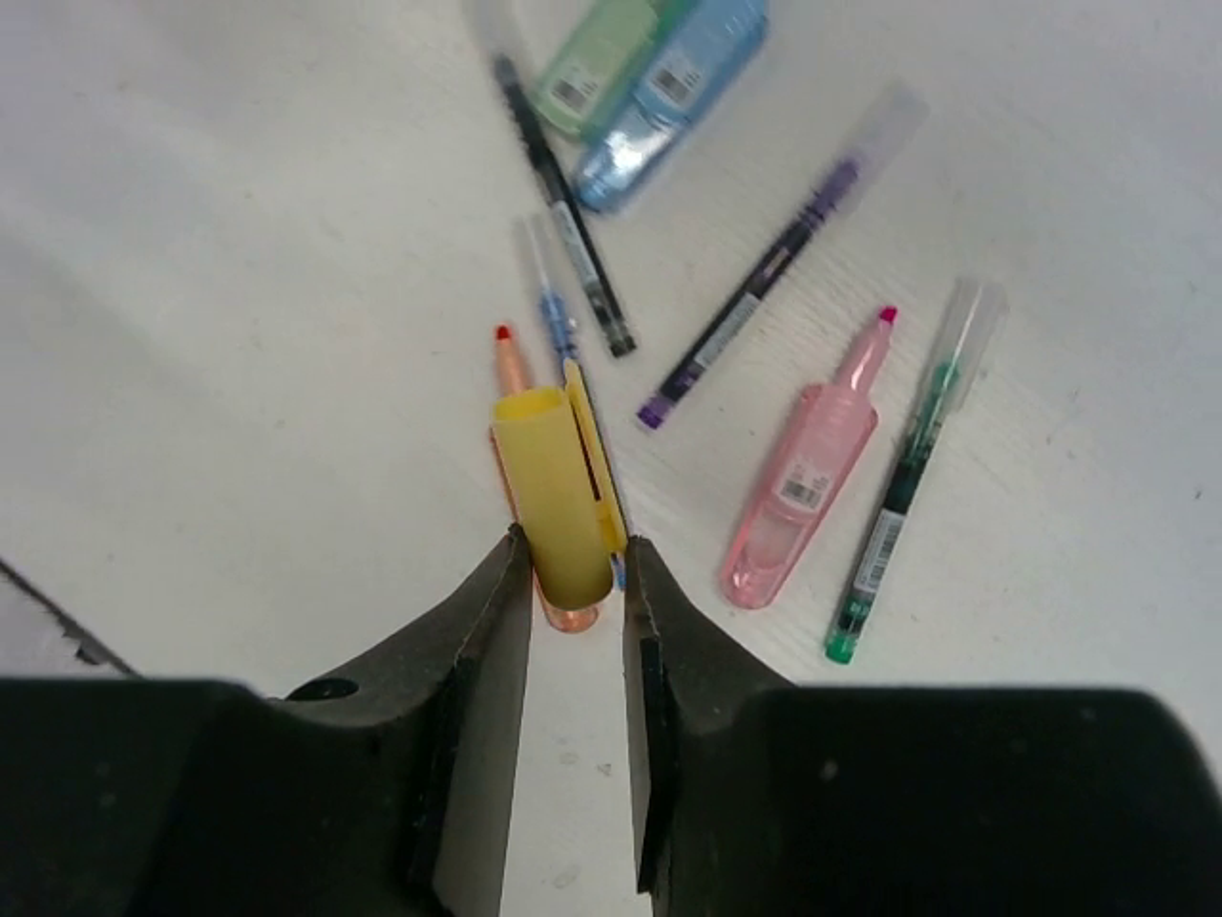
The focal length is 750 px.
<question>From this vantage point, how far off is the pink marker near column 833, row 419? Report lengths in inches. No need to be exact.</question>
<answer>10 inches</answer>
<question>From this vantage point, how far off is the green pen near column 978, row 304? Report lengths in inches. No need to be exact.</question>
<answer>10 inches</answer>
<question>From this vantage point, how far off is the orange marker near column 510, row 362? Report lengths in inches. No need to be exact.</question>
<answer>11 inches</answer>
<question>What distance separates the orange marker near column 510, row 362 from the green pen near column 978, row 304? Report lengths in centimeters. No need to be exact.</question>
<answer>16 centimeters</answer>
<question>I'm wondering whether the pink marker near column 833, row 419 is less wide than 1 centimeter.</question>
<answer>no</answer>
